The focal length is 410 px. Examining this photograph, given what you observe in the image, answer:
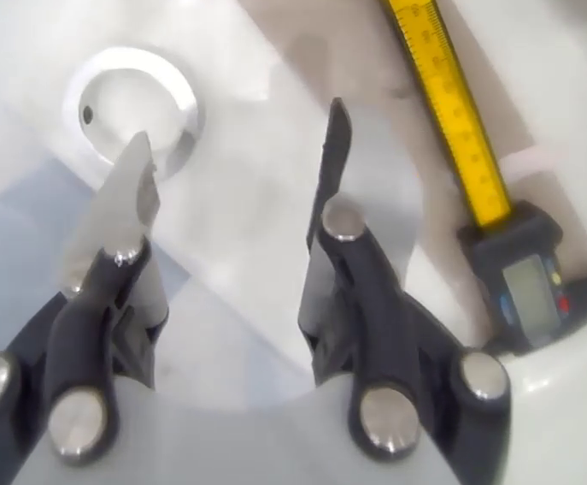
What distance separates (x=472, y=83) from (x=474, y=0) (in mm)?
30

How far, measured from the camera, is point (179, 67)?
0.138 m

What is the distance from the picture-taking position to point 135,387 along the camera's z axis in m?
0.069

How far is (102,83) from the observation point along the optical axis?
0.137 m

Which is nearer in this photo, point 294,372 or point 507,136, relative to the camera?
point 507,136

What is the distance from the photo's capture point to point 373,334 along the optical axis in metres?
0.076

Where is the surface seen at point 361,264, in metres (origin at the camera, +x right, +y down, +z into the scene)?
(0.013, 0.004, 0.086)

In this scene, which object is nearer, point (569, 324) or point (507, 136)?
point (507, 136)

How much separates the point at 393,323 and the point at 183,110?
10.7 centimetres

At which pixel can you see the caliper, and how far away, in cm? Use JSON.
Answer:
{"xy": [434, 50], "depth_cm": 13.5}

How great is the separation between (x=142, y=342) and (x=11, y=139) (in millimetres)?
117

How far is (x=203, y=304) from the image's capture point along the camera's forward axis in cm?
19.2

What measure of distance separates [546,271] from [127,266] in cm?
16.4

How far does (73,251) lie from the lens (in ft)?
0.277

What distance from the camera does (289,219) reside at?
0.175 metres

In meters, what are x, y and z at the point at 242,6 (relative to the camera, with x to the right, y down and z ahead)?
(-0.018, -0.081, 0.129)

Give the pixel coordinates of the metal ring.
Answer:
(182,97)

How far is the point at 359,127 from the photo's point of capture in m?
0.106

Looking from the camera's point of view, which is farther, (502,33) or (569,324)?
(569,324)
